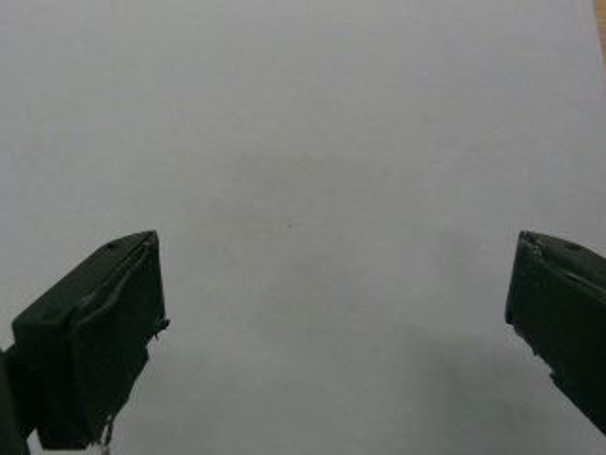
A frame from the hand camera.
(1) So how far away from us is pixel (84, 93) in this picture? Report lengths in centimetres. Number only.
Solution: 20.0
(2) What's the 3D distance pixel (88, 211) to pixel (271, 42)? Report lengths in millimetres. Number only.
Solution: 122
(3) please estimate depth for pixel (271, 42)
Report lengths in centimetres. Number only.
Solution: 20.9
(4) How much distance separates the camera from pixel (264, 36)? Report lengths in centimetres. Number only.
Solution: 21.2
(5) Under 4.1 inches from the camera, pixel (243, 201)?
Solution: no
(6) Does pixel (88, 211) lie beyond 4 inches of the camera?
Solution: yes
